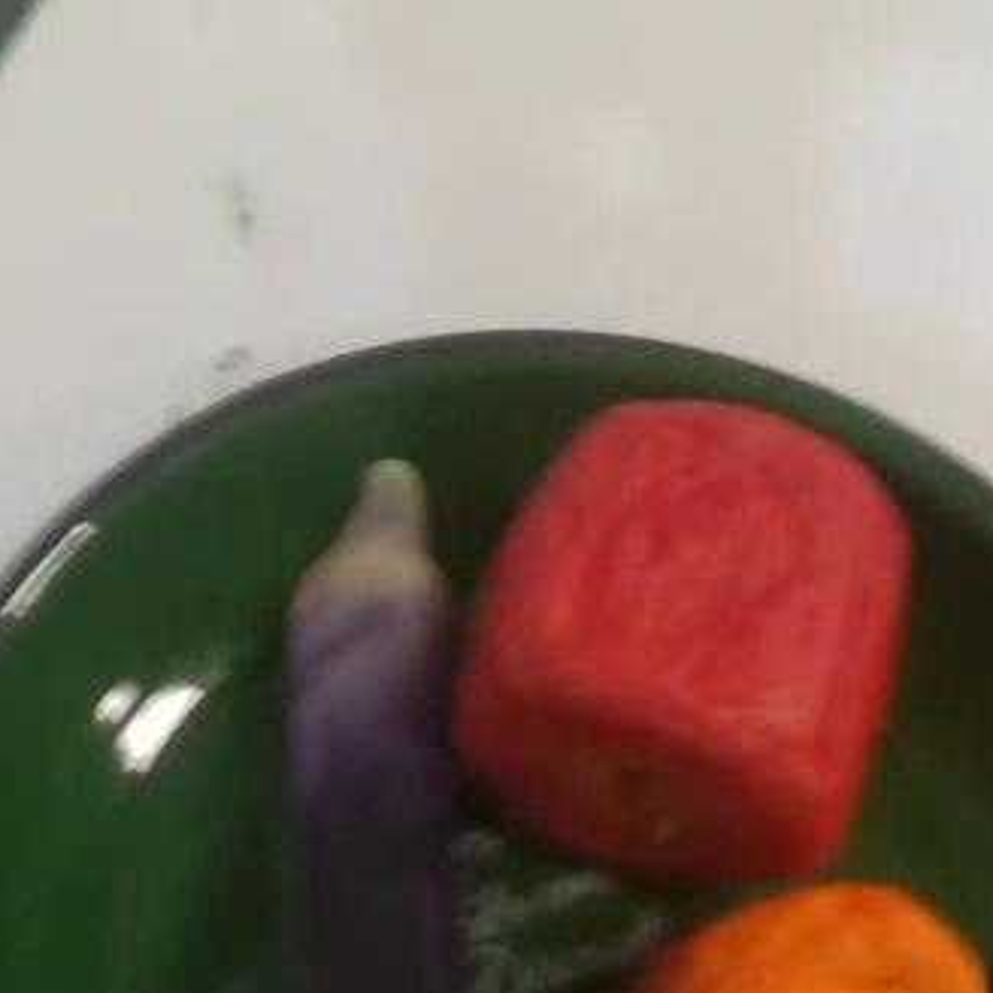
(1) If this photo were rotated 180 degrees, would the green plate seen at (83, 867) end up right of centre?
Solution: yes
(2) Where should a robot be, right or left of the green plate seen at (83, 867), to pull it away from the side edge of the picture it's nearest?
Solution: right
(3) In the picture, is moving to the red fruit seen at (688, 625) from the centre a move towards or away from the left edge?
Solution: away from
